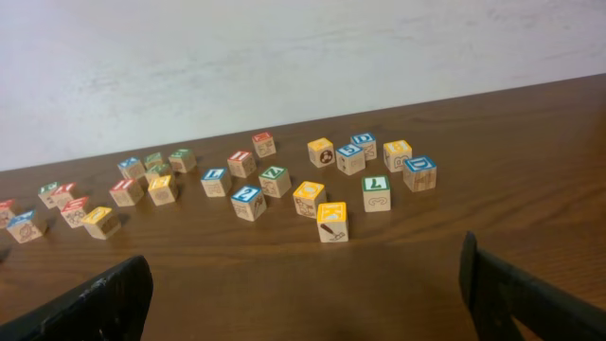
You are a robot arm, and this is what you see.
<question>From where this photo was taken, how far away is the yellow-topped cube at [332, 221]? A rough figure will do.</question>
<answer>317 millimetres.</answer>
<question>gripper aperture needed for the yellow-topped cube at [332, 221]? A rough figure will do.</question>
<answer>30 millimetres.</answer>
